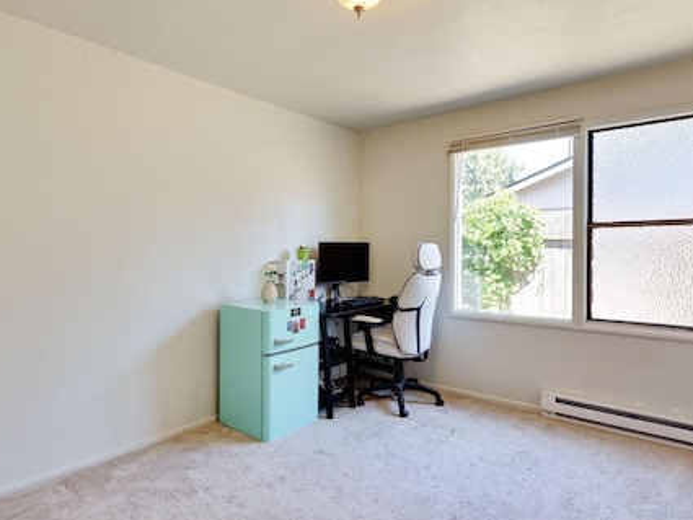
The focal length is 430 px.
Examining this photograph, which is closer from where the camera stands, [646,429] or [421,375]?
[646,429]

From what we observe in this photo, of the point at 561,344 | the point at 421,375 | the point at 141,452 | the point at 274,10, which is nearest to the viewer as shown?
the point at 274,10

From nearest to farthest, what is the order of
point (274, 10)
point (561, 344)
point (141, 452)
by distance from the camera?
point (274, 10)
point (141, 452)
point (561, 344)

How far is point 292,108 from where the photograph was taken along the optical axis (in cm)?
357

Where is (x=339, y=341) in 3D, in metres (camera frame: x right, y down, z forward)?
(-0.06, 0.76, 4.00)

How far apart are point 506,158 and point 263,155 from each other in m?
1.97

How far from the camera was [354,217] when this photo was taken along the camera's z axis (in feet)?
14.1

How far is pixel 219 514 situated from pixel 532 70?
124 inches

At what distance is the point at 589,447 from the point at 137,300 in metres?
2.96

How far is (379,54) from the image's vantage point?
2.55 metres

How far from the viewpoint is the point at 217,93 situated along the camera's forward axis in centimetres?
308

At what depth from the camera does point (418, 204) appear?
390 cm

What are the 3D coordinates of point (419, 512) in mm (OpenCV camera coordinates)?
(350, 1197, 2039)

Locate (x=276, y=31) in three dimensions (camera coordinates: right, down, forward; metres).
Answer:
(-0.38, -1.24, 2.29)

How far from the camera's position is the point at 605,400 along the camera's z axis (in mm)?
2920

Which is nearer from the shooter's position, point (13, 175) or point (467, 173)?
point (13, 175)

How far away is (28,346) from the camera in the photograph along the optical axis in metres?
2.25

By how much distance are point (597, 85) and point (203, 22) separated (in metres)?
2.60

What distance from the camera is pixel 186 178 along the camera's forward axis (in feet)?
9.58

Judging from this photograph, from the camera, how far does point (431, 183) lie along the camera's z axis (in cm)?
381

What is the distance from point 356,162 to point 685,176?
8.78 ft

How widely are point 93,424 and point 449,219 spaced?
295 centimetres

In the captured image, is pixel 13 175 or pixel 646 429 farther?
pixel 646 429
